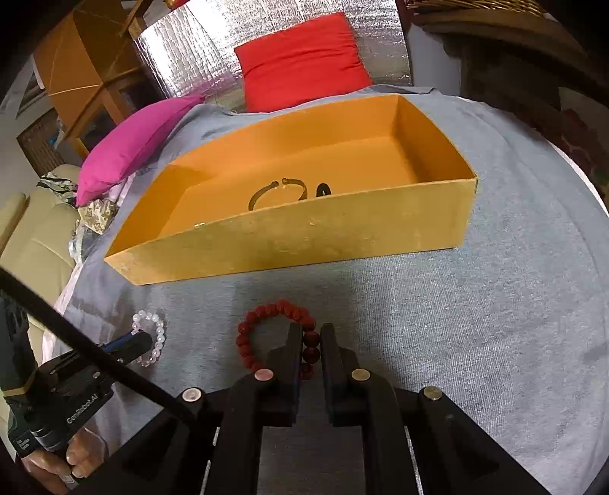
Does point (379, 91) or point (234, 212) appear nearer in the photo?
point (234, 212)

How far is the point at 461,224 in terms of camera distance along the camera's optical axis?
12.8cm

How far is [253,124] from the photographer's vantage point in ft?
0.86

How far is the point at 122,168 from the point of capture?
343mm

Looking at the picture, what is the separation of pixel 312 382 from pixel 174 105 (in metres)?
0.73

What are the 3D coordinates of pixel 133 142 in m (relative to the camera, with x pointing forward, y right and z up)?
(0.367, -0.406, 0.291)

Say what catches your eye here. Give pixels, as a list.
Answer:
- dark red round-bead bracelet (267, 324)
- thin dark metal open bangle (274, 192)

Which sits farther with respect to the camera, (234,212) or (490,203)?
(234,212)

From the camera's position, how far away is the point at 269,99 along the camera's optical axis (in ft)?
1.85

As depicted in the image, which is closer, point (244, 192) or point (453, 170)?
point (453, 170)

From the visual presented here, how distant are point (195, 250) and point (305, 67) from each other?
69.0cm

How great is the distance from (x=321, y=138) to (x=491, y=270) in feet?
0.83

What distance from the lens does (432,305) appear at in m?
0.14

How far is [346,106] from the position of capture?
0.23m

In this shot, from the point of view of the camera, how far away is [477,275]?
5.35 inches

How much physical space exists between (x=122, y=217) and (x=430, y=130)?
0.63m

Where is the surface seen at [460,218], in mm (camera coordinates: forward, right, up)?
(124, 97, 32)

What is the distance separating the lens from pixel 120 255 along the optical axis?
0.19 metres
